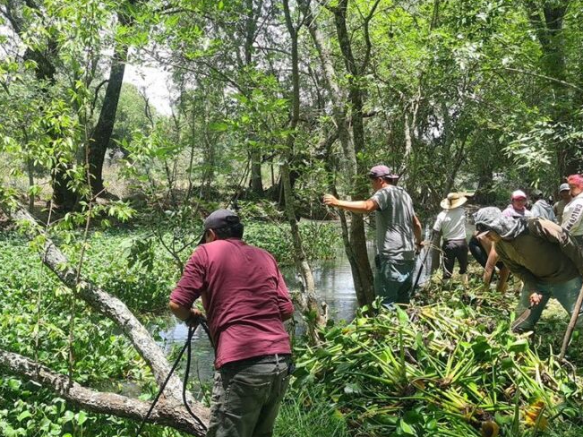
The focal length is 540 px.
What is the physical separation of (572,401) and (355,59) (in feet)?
18.7

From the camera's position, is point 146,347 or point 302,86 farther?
point 302,86

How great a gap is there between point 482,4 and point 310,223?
6.70 metres

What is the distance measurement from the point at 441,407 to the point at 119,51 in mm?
4397

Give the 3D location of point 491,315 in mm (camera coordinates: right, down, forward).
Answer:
(2282, 1111, 6025)

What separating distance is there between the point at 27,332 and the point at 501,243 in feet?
16.0

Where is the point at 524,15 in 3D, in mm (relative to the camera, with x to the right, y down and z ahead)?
(4460, -3878, 10213)

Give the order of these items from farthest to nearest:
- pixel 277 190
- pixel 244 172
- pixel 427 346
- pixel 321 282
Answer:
pixel 277 190
pixel 321 282
pixel 244 172
pixel 427 346

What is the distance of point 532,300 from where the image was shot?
4989 mm

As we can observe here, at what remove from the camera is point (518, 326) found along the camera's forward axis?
5.18 meters

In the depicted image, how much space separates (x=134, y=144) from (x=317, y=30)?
121 inches

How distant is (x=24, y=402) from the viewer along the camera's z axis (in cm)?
453

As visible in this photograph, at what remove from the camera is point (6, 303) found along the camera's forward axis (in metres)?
7.28

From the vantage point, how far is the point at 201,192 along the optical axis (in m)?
6.95

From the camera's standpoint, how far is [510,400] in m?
4.16

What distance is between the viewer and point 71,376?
14.0 feet

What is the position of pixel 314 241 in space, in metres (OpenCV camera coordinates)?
(0.52, 0.51, 11.84)

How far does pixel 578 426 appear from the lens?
3.88 meters

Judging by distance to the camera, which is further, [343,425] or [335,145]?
[335,145]

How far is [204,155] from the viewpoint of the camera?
296 inches

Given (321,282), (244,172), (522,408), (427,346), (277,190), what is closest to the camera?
(522,408)

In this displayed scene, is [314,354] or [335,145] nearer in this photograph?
[314,354]

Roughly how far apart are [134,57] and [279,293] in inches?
146
